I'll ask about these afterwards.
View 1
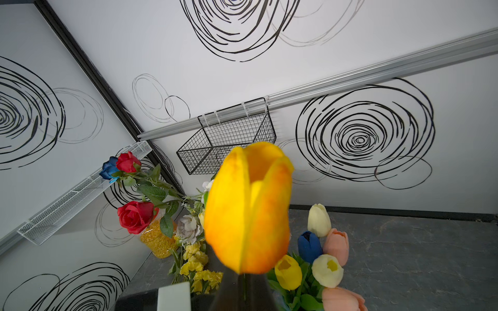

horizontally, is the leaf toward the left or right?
left
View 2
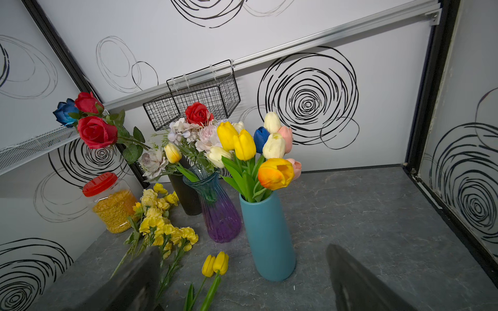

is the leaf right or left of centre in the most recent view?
left
